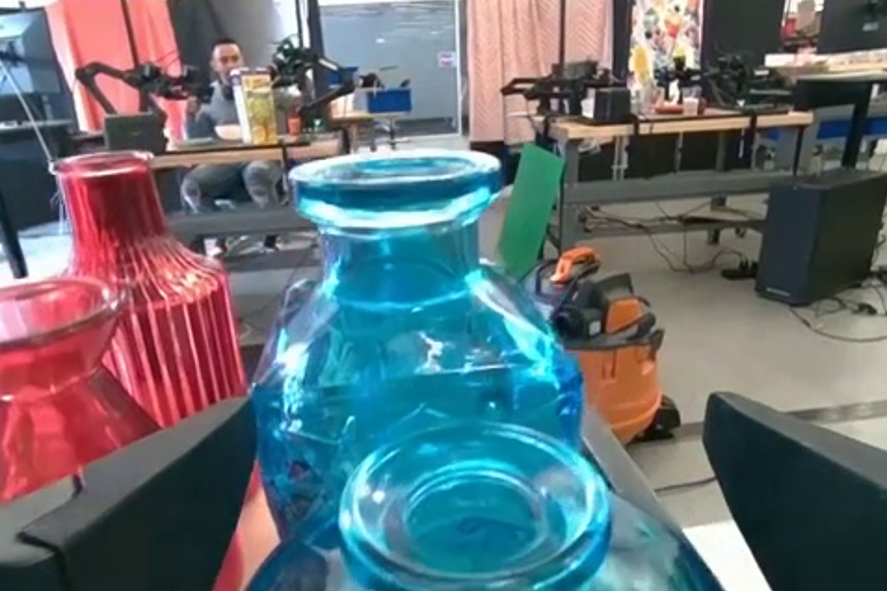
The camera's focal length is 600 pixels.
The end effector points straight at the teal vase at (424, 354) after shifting 1 cm left and 1 cm up.
